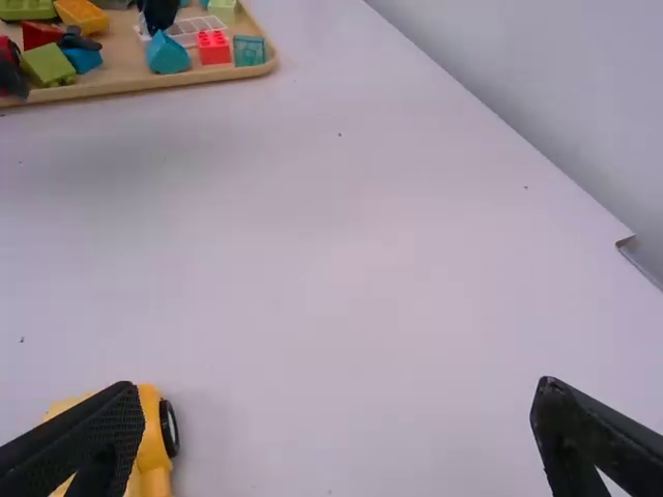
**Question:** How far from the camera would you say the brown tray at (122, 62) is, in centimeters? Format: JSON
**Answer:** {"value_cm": 42.6}

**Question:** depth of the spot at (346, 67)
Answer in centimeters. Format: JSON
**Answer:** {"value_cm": 47.0}

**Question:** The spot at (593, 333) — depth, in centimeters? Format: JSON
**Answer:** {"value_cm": 26.8}

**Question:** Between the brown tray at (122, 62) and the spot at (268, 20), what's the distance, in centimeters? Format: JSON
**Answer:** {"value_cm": 20.7}

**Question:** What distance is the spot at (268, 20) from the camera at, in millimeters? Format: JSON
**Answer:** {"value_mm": 537}

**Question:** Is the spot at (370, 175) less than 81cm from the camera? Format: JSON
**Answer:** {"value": true}

